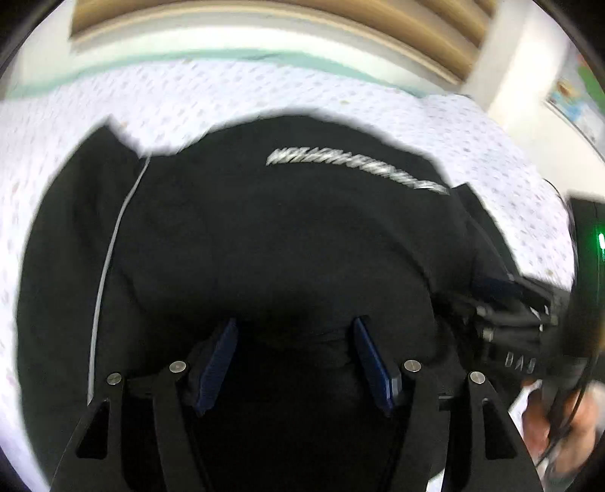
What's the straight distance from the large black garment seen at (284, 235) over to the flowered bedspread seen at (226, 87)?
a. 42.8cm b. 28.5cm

a

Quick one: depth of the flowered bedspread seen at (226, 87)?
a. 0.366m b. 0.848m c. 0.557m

a

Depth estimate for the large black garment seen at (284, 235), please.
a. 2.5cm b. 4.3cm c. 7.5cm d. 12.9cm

d

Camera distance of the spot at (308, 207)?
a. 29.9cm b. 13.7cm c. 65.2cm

b

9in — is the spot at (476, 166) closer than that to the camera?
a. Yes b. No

b

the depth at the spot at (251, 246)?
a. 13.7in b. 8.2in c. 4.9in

c

